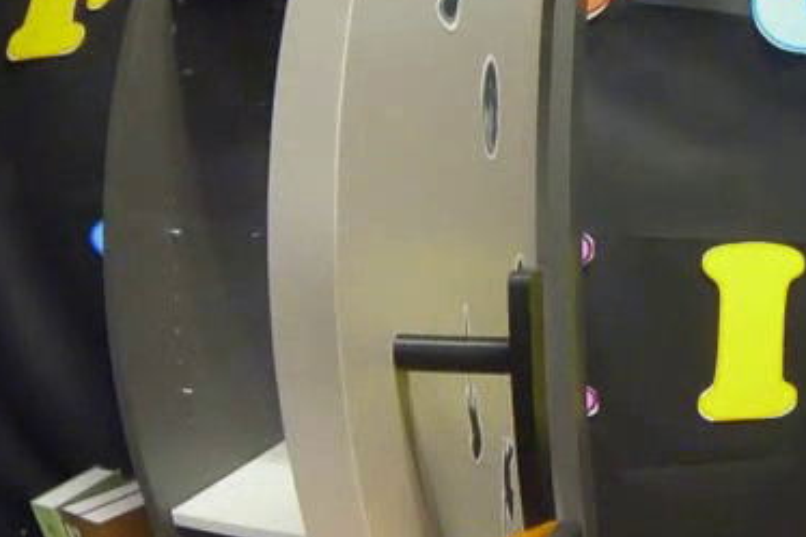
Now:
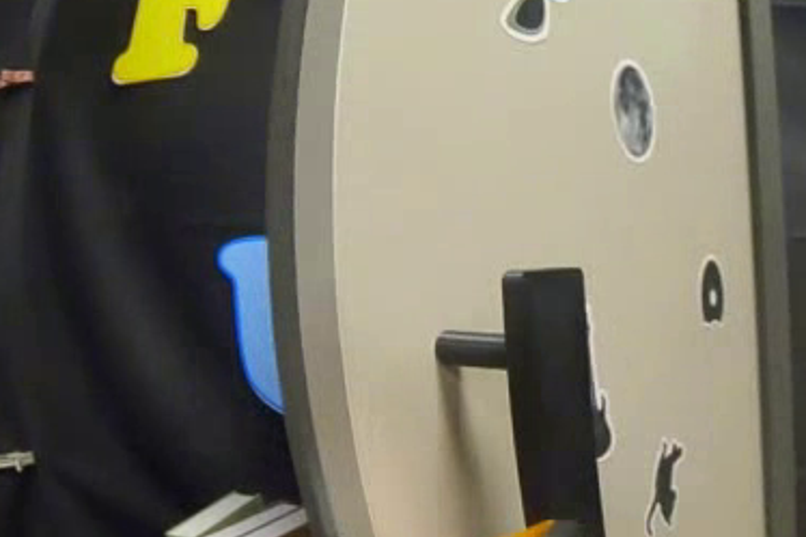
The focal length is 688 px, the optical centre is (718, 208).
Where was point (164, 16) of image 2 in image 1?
out of view
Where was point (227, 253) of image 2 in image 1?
[97, 230]
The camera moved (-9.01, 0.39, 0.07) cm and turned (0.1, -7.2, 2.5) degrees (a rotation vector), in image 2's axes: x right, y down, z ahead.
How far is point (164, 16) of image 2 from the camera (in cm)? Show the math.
Same point in image 1: out of view, so can't triangulate
Estimated depth ≈ 69.7 cm
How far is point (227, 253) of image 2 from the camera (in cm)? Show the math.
Same point in image 1: (97, 230)
Lens distortion: too large to triangulate
Estimated depth ≈ 72.1 cm
